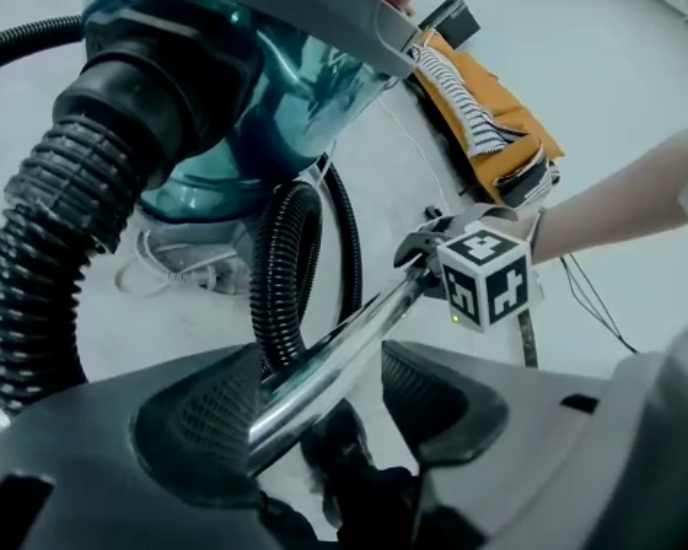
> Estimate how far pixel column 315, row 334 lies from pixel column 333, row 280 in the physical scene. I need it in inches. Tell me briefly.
About 4.5 inches apart.
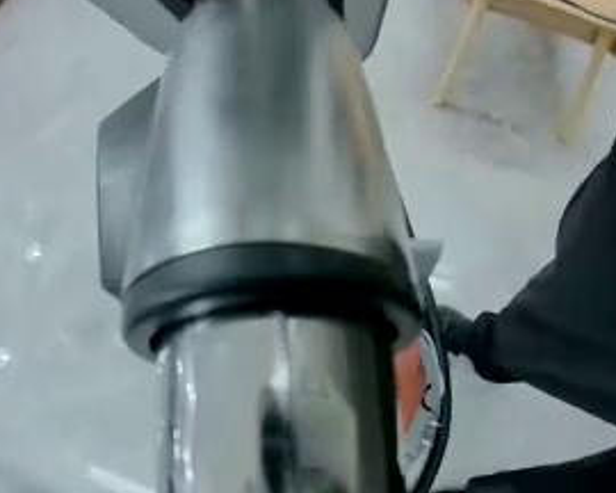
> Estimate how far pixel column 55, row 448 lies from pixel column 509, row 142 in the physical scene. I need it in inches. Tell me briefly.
About 67.5 inches apart.
